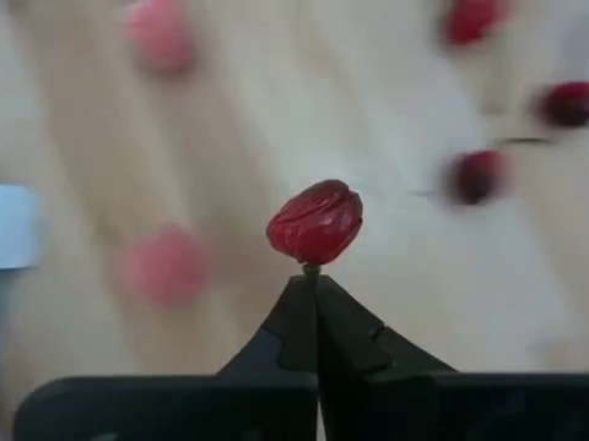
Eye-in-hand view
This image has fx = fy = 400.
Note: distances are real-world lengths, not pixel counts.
* **est. distance the point at 9,379 to the point at 385,199:** 17.8 centimetres.
* **the point at 381,63 distance from viewpoint:** 17.8 centimetres.
* **the point at 385,199 camera range:** 17.2 centimetres.
* **the point at 488,140–the point at 485,211 distance:** 3.1 centimetres.
* **distance between the point at 118,259 and the point at 381,63:** 14.3 centimetres.
